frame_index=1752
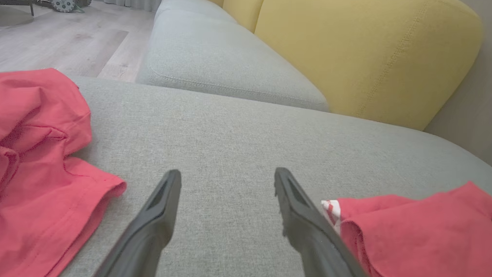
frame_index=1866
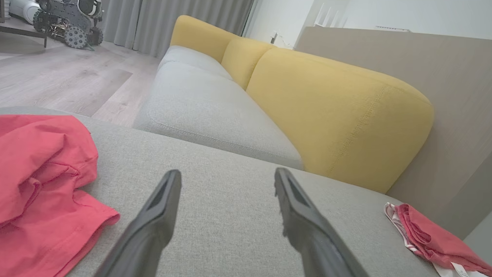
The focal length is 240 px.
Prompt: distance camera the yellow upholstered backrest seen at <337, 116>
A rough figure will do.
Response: 83 centimetres

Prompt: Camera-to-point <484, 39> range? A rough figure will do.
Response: 81 centimetres

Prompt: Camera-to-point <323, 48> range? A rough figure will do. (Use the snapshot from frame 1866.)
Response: 163 centimetres

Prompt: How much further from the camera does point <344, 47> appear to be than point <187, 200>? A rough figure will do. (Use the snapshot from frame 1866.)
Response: 111 centimetres

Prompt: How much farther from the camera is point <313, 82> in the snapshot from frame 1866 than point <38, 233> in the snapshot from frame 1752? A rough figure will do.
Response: 88 centimetres

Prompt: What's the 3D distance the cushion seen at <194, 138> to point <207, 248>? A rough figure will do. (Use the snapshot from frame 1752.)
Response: 14 centimetres

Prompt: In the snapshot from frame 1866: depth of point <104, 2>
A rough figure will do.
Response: 303 centimetres

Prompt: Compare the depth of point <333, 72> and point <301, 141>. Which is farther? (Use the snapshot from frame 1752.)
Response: Point <333, 72>

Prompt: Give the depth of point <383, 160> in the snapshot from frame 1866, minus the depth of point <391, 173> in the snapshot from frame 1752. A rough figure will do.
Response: 47 centimetres

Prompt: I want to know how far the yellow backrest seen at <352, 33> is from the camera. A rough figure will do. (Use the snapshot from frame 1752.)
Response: 78 centimetres

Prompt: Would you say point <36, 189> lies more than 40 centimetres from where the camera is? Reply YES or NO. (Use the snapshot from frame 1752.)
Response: NO

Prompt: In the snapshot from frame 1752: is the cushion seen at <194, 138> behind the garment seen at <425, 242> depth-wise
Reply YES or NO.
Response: YES

